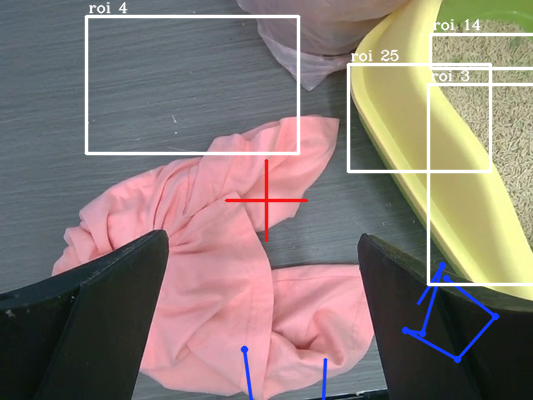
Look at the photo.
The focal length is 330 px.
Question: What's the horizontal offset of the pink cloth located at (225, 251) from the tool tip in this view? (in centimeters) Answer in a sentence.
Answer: It comes to 4.0 centimeters left.

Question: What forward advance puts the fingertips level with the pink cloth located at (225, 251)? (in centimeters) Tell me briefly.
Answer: The pink cloth located at (225, 251): 9.2 centimeters.

